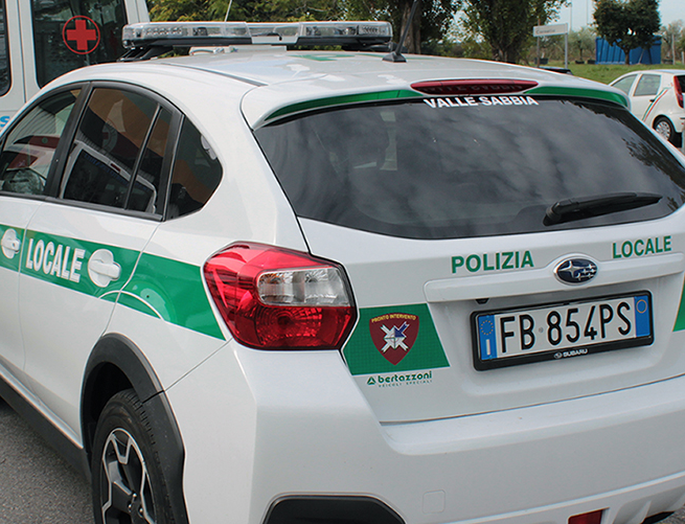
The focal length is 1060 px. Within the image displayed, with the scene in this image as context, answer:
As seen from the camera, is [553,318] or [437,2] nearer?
[553,318]

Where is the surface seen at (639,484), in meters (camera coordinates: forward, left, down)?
(2.75, -0.78, 0.58)

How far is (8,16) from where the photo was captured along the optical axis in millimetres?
7734

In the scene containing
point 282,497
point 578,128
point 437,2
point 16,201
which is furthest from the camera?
point 437,2

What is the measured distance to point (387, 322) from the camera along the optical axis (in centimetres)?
256

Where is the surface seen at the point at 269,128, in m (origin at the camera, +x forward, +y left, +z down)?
(2.81, 0.19, -0.35)

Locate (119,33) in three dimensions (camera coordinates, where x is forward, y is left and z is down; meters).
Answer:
(8.13, 1.69, -1.73)

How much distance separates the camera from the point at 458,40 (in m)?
36.3

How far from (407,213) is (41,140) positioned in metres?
2.12

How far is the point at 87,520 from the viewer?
12.8ft

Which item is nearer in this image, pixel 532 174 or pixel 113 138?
pixel 532 174

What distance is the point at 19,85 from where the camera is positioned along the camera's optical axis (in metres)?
7.77

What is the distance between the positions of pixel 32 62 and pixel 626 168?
19.0ft

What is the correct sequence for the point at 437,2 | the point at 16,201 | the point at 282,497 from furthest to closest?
the point at 437,2 > the point at 16,201 > the point at 282,497

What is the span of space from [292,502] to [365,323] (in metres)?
0.45

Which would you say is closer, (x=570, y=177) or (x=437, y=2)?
(x=570, y=177)

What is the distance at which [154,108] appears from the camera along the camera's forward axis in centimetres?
333

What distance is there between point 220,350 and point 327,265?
1.09 ft

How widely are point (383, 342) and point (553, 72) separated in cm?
133

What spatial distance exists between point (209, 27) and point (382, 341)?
240 cm

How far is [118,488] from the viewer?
122 inches

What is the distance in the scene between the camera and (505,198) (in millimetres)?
2799

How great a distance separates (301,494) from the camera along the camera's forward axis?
2.49 metres
